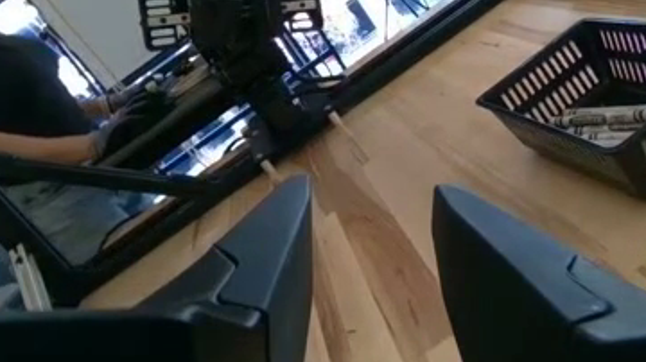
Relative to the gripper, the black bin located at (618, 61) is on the right.
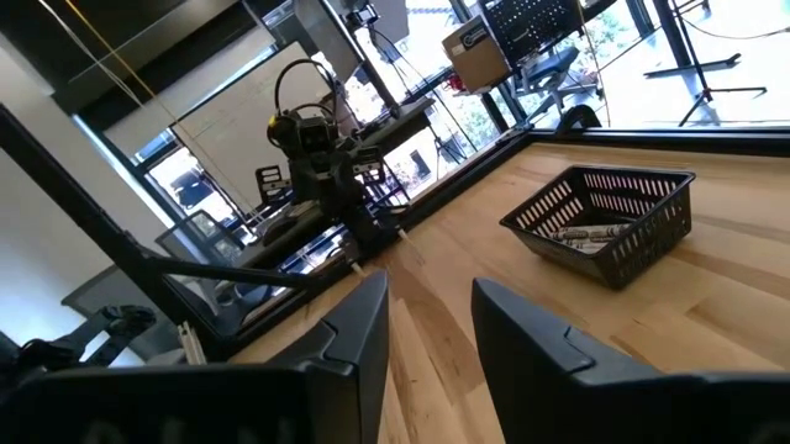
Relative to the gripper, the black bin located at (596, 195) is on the right.
